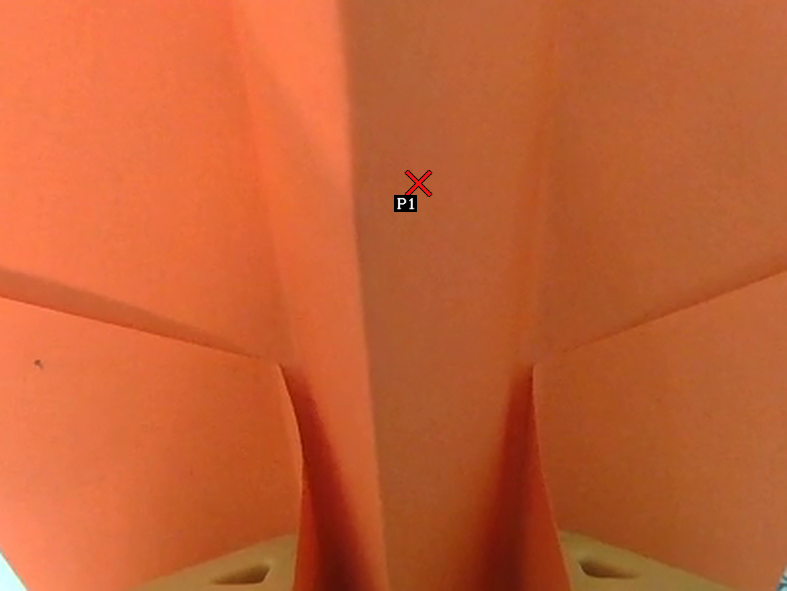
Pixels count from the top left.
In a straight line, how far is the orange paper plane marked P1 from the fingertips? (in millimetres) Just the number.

50

